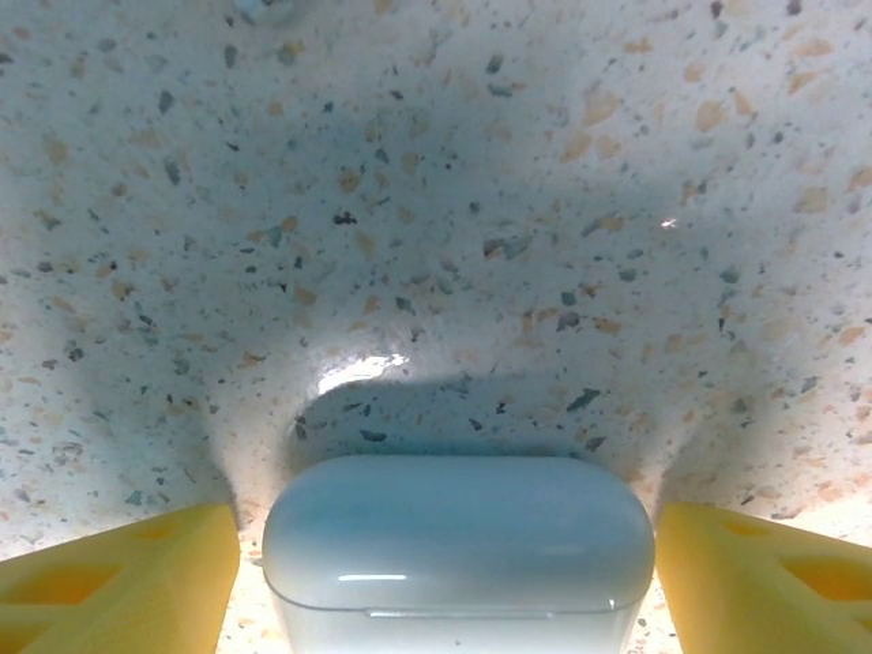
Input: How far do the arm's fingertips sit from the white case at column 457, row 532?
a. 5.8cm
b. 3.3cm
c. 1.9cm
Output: c
